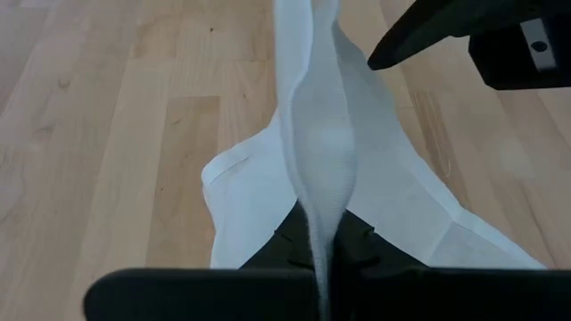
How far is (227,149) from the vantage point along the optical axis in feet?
0.824

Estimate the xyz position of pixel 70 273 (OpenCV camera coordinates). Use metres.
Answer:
(-0.151, 0.077, 0.199)

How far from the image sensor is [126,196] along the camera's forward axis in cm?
22.7

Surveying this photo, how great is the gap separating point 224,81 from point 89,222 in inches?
6.61

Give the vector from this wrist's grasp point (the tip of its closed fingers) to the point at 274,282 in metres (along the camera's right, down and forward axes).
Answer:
(-0.012, -0.005, -0.075)

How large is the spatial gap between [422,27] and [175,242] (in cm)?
20.3

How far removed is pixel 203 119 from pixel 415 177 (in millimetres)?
192

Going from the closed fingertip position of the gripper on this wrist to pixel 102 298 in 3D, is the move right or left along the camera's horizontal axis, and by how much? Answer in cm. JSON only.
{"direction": "left", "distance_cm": 3.3}

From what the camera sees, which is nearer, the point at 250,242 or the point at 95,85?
the point at 250,242

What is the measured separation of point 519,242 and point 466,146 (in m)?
0.090

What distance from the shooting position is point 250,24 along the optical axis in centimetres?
32.6

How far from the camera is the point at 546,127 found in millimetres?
284

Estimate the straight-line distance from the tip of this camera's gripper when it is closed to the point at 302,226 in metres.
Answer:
0.032

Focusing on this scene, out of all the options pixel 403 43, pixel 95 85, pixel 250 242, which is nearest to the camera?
pixel 403 43

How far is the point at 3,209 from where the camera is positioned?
0.216 m

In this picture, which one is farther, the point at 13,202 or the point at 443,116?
the point at 443,116

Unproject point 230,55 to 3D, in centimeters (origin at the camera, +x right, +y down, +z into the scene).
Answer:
(-6.0, -11.3, 30.2)

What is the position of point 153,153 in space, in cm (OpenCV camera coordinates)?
(-11.5, -0.8, 24.5)

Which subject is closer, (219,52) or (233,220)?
(233,220)

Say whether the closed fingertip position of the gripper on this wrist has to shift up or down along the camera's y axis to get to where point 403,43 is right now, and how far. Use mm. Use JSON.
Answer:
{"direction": "up", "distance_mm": 65}

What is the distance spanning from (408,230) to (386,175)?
47mm

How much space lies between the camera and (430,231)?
220 millimetres

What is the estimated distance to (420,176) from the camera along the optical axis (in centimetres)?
24.1

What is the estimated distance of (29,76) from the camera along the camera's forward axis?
0.275 metres

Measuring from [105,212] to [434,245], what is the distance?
0.250 meters

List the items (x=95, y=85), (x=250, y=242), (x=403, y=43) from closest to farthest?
(x=403, y=43)
(x=250, y=242)
(x=95, y=85)

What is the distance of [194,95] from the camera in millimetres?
276
